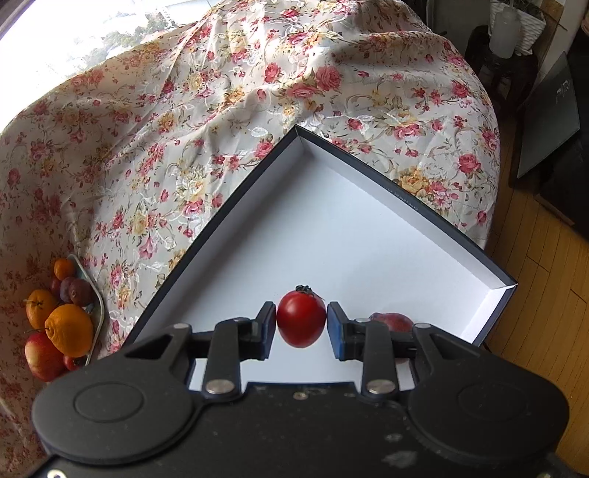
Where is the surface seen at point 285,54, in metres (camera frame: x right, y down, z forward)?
(-0.018, -0.199, 0.244)

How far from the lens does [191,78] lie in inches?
12.81

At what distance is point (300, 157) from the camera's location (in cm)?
24.6

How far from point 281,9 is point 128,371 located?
1.339 feet

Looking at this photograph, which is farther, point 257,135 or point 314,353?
point 257,135

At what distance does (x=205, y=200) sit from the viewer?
264 millimetres

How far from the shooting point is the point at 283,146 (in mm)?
221

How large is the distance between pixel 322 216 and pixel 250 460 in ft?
0.683

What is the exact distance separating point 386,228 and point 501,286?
0.353 feet

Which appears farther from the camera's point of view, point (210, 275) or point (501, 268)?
point (210, 275)

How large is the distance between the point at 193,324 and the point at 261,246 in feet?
0.327

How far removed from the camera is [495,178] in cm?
22.6

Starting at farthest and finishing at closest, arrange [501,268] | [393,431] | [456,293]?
[456,293]
[501,268]
[393,431]

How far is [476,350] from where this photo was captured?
6.5cm

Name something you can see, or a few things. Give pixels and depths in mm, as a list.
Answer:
- red tomato (301, 319): 130 mm

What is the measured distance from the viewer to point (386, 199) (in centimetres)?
21.2

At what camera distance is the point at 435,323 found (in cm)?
19.3

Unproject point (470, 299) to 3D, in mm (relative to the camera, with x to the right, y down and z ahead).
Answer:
(137, 48, 190)
